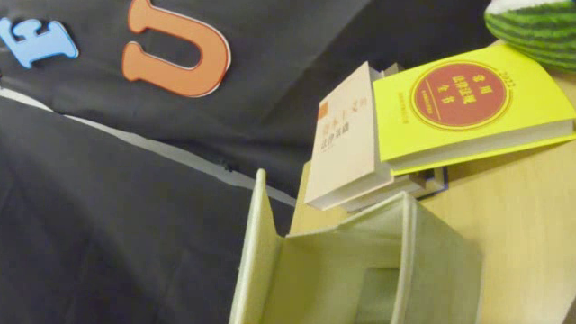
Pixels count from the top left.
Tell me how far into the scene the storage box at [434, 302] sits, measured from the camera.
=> Approximately 7.4 in
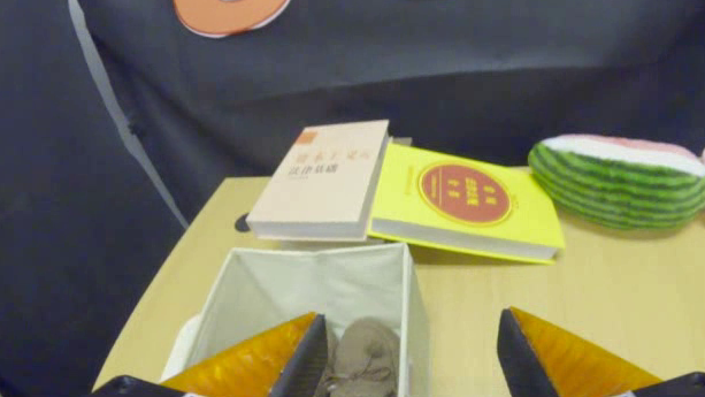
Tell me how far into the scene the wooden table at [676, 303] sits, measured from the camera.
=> Approximately 13.6 in
